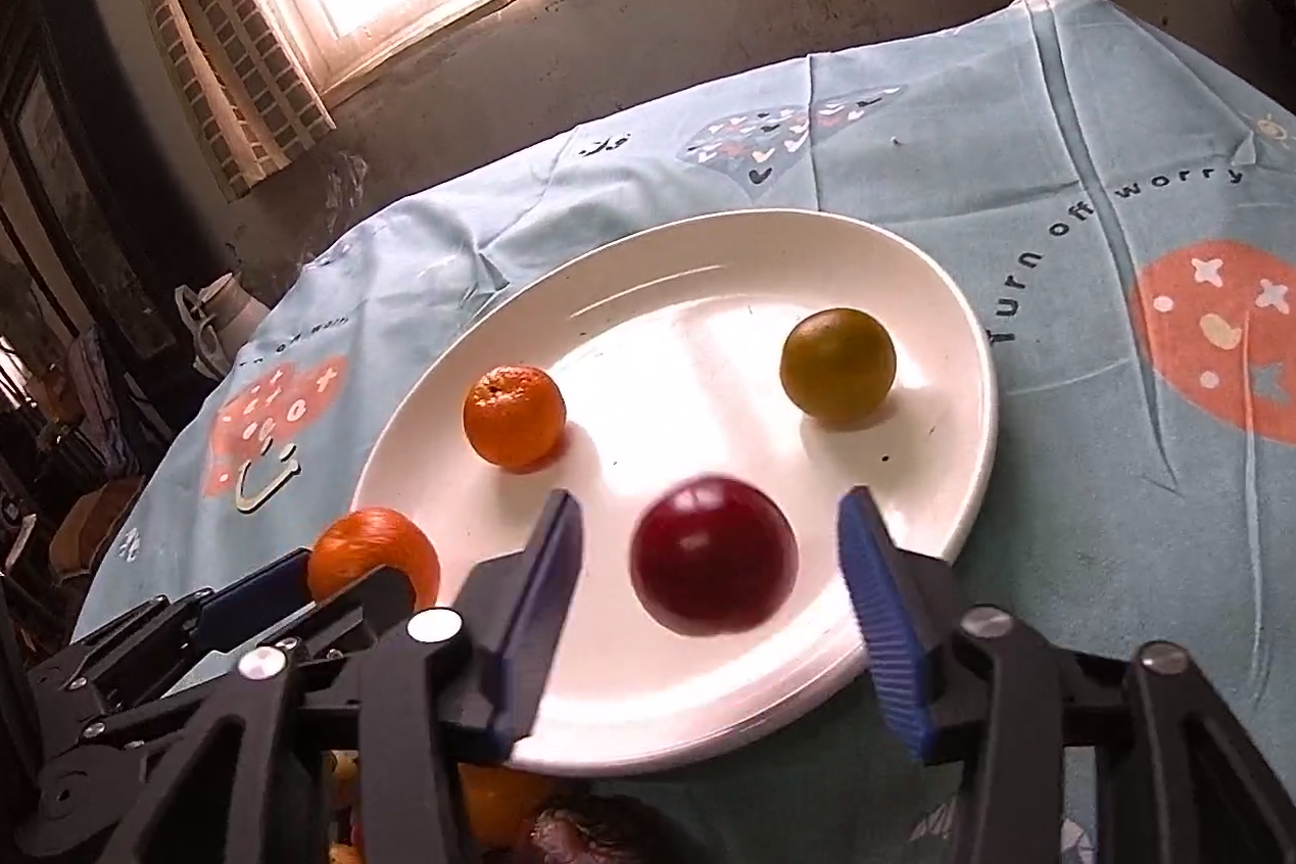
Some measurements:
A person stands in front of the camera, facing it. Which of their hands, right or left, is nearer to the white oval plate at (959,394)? left
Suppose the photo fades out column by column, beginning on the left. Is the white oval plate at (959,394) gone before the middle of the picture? no
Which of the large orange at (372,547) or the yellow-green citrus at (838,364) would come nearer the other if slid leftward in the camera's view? the yellow-green citrus
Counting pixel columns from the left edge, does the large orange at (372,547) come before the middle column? yes
